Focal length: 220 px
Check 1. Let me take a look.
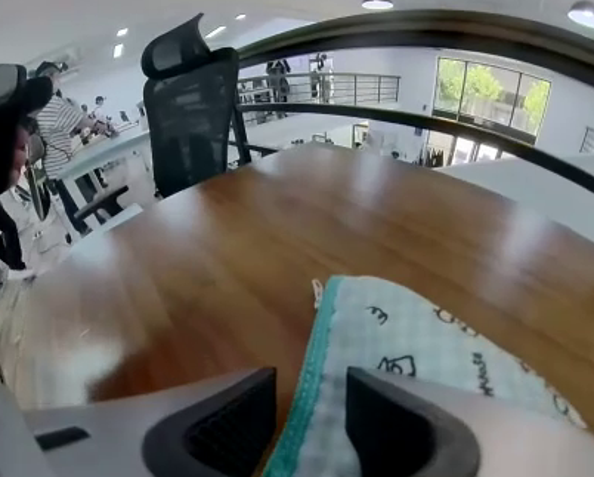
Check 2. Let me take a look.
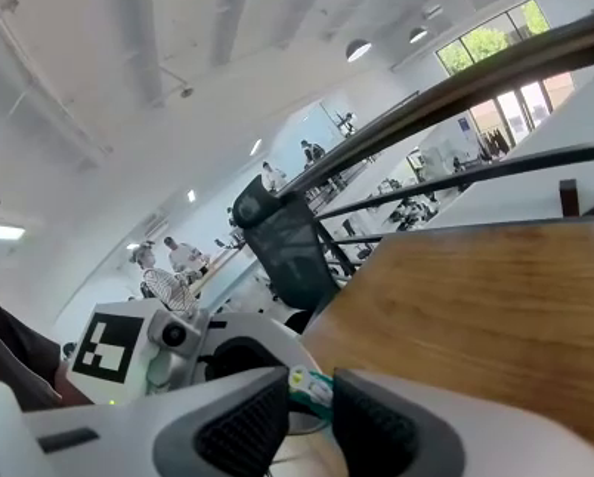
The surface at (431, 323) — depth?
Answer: The depth is 31.3 centimeters.
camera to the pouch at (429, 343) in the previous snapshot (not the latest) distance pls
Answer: The pouch at (429, 343) in the previous snapshot (not the latest) sits about 12.0 centimeters away.
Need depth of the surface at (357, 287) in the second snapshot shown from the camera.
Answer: 54.4 centimeters or so.
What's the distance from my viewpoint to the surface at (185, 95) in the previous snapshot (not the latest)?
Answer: It's 69.0 centimeters away.
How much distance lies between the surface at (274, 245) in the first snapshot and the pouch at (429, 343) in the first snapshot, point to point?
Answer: Estimated: 16.1 centimeters.
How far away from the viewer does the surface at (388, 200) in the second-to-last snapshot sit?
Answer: The depth is 26.9 centimeters.
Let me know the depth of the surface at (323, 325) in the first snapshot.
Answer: I'd say 14.3 centimeters.
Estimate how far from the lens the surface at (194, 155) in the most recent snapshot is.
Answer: It's roughly 404.3 centimeters from the lens.
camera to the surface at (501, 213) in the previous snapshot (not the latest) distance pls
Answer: Maybe 22.8 centimeters.
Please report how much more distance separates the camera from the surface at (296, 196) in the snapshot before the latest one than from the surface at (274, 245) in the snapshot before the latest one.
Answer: 7.5 centimeters.
